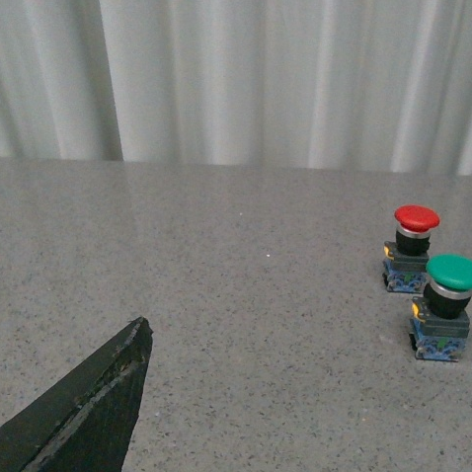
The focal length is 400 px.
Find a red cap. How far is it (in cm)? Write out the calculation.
Location: (420, 219)
Edges: (397, 219), (439, 219)
Span in pixels = 439 - 397 = 42 px
Actual span ≈ 3.7 cm
Distance = focal length * actual span / span in pixels = 400 * 3.7 / 42 = 35.2 cm
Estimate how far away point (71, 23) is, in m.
0.589
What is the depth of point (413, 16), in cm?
57.2
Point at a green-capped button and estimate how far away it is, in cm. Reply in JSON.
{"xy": [455, 272], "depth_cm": 26.5}
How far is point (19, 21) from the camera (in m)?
0.588
